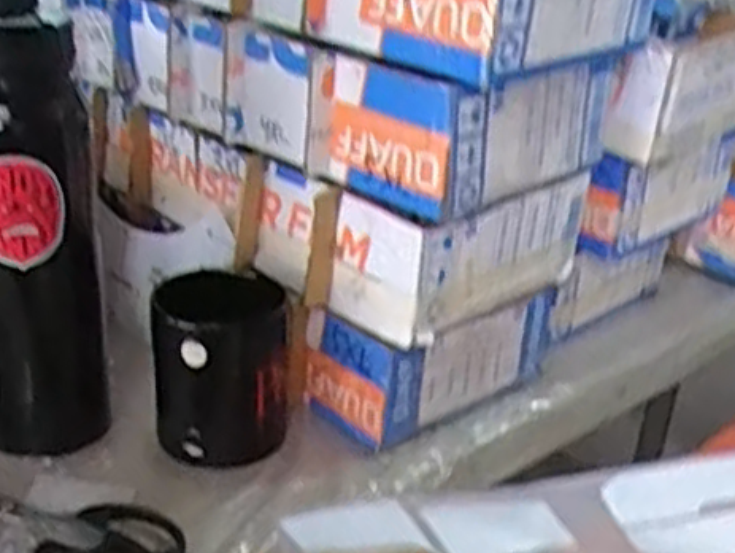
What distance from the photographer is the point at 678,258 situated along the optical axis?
909 millimetres

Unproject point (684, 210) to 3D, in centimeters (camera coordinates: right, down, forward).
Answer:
(25.0, -5.2, 79.6)

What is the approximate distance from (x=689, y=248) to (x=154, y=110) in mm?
497

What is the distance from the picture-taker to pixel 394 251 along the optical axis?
585mm

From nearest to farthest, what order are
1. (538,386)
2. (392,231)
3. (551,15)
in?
(551,15) < (392,231) < (538,386)

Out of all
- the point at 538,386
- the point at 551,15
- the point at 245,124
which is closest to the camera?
the point at 551,15

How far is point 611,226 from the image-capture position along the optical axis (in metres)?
0.721

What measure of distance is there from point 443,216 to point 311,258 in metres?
0.100

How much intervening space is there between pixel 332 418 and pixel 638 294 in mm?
318

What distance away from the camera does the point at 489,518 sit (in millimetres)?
365

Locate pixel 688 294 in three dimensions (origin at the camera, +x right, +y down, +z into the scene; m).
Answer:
(0.278, 0.016, 0.875)

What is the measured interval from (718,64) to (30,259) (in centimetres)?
46.4

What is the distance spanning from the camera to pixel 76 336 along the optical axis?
0.620 m

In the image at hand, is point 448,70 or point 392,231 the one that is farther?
point 392,231

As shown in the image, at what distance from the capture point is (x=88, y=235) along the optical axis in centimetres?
58.3

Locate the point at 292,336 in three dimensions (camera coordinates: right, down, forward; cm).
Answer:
(-4.9, 3.9, 64.9)

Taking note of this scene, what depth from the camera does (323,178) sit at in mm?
597

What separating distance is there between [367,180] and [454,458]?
0.195 metres

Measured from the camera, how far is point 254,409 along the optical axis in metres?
0.604

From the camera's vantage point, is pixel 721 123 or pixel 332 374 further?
pixel 721 123

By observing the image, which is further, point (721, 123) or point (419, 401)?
point (721, 123)

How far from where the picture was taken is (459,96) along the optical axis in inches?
20.73

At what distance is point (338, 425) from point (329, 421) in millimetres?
12
